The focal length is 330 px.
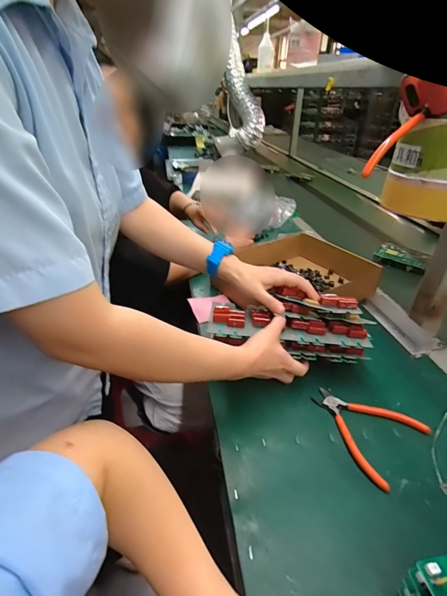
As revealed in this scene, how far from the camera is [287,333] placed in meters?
0.489

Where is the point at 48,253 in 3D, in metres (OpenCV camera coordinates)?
(-0.133, -0.033, 0.250)

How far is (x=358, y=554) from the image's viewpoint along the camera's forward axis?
330 mm

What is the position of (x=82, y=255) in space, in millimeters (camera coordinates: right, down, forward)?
(-119, -36, 278)

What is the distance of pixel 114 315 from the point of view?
0.965 feet

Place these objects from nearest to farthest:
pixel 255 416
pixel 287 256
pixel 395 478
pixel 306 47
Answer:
pixel 395 478
pixel 255 416
pixel 287 256
pixel 306 47

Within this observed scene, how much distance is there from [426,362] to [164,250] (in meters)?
0.491

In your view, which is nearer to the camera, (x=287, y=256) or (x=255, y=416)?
(x=255, y=416)

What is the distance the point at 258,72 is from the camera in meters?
1.570

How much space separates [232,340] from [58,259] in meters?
0.282

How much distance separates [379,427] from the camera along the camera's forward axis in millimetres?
454

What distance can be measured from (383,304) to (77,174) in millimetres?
592

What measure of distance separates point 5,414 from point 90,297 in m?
0.258

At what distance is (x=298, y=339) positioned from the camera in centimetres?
48.6

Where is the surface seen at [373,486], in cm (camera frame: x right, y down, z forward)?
(17.5, 22.0, 38.4)

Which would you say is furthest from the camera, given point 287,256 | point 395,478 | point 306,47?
point 306,47

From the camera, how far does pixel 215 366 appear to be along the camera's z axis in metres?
0.379

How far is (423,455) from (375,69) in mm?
807

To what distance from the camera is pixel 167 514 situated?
0.273 meters

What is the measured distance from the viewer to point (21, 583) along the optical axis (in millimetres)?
159

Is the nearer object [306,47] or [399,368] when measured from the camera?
[399,368]

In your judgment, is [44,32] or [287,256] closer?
[44,32]

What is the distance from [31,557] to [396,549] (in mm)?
337
